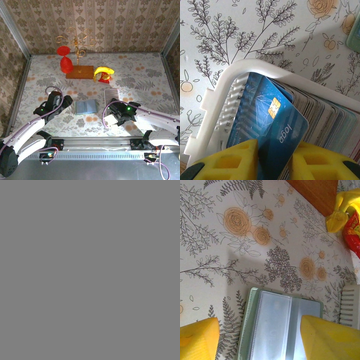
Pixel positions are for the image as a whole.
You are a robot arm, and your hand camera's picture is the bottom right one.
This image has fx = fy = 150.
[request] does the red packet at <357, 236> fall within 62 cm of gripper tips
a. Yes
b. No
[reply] a
